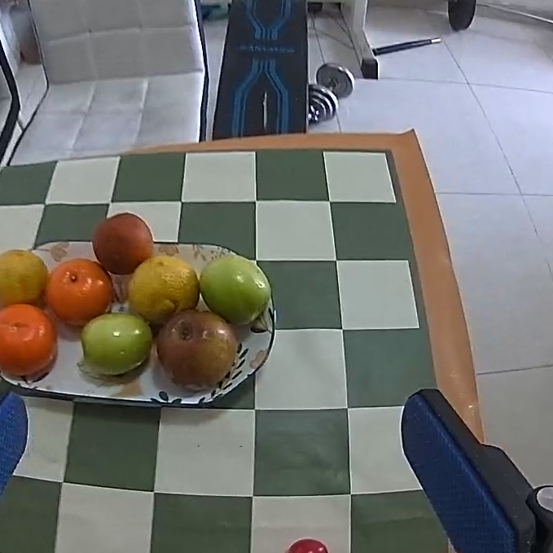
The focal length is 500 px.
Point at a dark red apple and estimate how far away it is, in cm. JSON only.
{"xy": [198, 350], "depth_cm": 37.2}
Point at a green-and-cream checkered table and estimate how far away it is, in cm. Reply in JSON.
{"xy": [133, 515], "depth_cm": 35.9}
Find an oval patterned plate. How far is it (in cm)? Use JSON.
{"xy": [264, 337], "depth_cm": 41.4}
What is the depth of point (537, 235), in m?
1.296
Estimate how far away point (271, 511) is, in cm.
35.5
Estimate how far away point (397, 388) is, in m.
0.401
